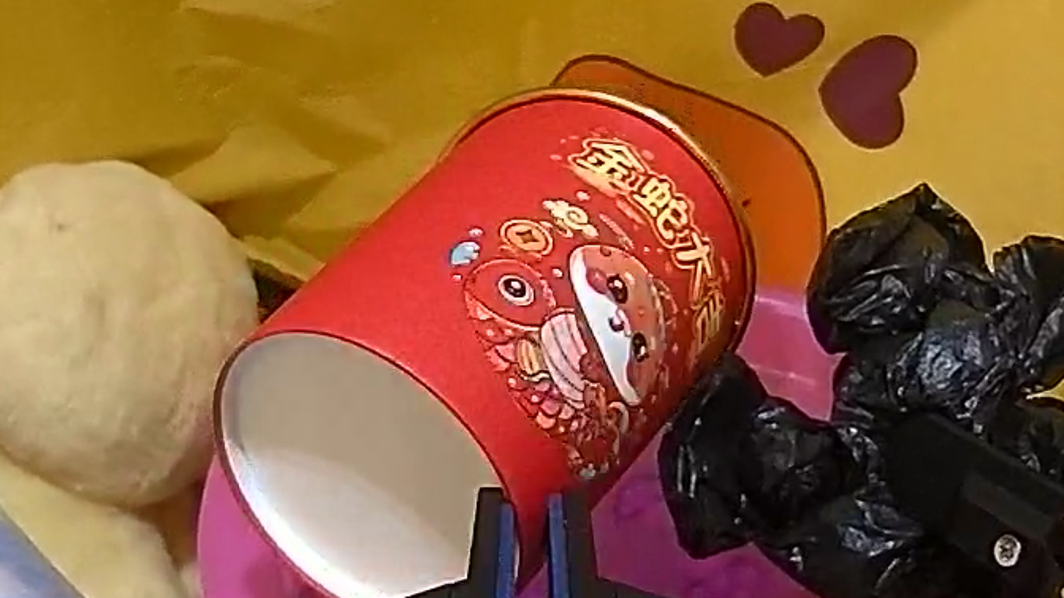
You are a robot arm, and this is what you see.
To grasp the red paper cup, the gripper must open about 5.2 centimeters.
Of the red paper cup and the beige plush ball, the one farther from the camera is the beige plush ball.
The estimated length of the red paper cup is 9.9 centimeters.
